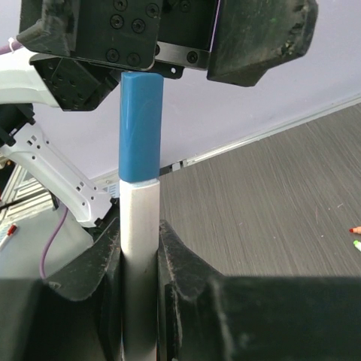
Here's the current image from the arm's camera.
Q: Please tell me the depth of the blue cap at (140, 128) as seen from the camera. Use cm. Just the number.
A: 8.8
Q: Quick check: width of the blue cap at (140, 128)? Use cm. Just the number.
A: 1.1
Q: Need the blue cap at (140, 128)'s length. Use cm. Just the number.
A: 3.0
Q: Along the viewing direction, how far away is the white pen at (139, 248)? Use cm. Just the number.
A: 10.1
